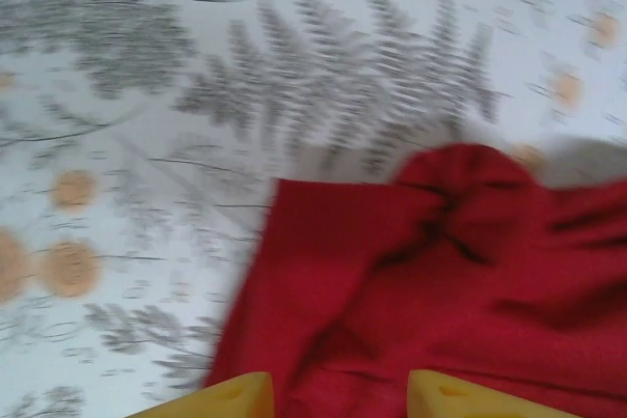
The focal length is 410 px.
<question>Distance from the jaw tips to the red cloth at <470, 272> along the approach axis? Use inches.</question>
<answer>3.0 inches ahead.</answer>
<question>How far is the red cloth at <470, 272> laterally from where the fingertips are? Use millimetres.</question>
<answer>Roughly 56 millimetres to the right.</answer>
